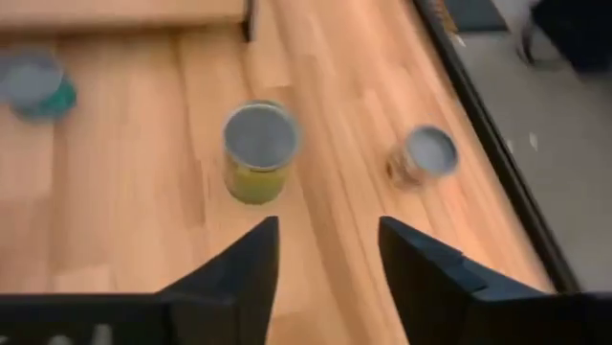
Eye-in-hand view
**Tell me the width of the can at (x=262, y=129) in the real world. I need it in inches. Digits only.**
2.3

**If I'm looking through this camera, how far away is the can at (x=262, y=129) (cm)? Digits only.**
26.8

